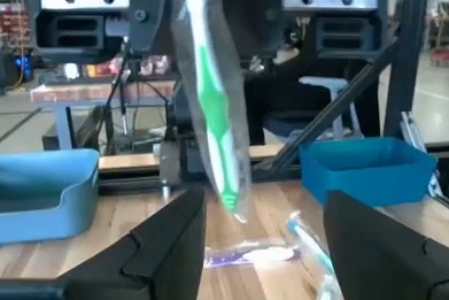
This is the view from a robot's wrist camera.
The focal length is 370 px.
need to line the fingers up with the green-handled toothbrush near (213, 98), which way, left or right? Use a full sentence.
From the hand's current position, the green-handled toothbrush near (213, 98) is to the left.
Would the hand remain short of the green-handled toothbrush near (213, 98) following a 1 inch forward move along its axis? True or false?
True
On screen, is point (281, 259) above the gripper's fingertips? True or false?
False.
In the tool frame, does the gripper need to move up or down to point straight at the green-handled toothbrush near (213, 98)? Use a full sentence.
To aim directly at the green-handled toothbrush near (213, 98), the end effector must shift, in its own frame, up.
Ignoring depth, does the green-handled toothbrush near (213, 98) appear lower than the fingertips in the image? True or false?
False.
